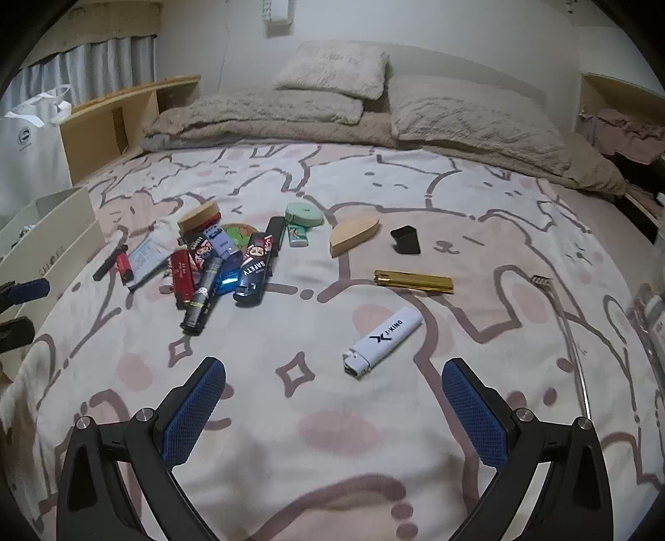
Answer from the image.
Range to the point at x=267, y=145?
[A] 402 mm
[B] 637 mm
[B]
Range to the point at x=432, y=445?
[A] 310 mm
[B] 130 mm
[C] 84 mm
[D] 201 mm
[B]
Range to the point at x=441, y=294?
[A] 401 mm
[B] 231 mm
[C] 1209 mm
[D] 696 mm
[B]
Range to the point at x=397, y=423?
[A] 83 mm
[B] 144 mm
[B]
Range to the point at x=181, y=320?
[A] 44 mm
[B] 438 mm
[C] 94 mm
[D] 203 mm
[D]
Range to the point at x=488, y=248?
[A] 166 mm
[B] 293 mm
[B]
